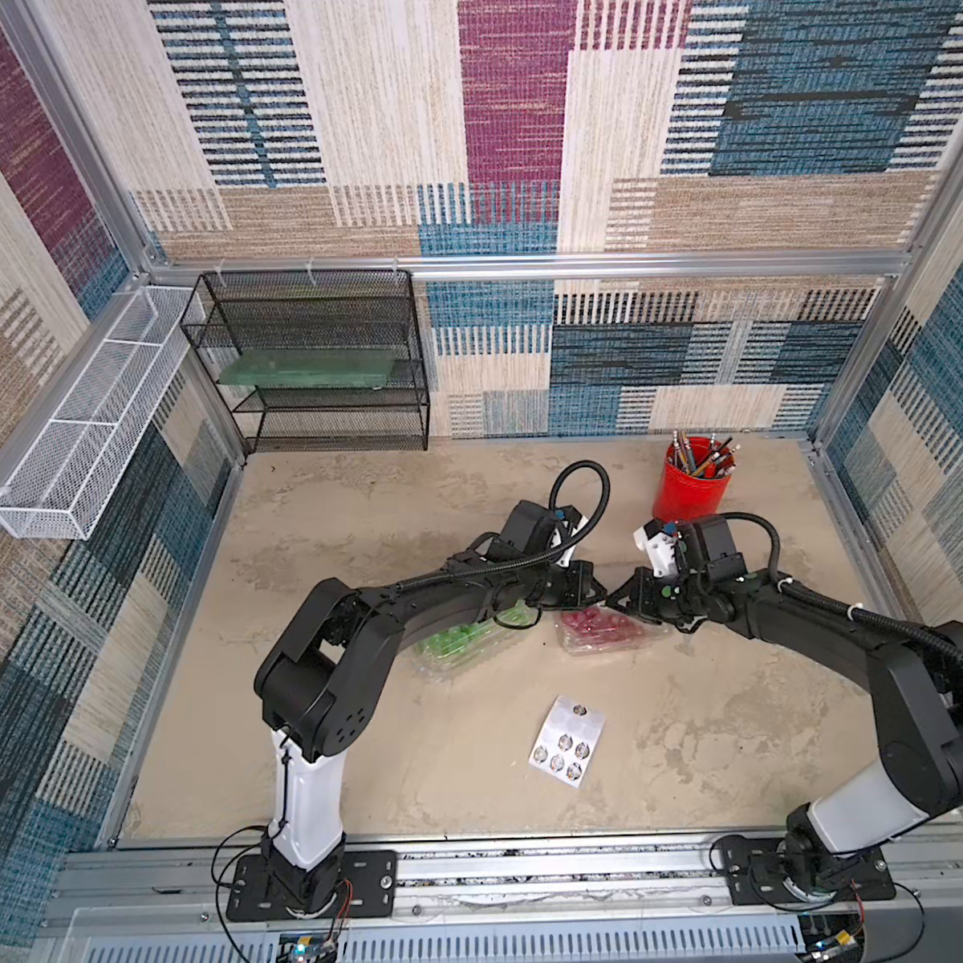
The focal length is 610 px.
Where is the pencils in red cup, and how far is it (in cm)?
(719, 461), 98.5 cm
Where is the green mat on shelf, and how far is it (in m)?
(260, 368), 0.993 m
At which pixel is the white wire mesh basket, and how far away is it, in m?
(54, 497), 0.704 m
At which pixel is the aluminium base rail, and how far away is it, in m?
(612, 902), 0.741 m
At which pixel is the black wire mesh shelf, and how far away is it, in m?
(336, 362), 0.999 m
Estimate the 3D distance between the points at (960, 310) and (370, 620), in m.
0.932
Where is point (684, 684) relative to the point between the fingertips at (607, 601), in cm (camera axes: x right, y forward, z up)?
11.3, -0.5, -12.3
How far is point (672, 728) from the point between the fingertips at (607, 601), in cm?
20.0
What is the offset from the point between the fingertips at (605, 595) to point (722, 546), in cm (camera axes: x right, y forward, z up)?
11.8, -16.1, 8.6
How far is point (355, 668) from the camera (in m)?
0.506
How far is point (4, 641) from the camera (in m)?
0.689
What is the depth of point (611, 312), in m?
1.061
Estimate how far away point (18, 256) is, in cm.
71.5
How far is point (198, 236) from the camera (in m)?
0.924
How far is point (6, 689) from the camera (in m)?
0.692
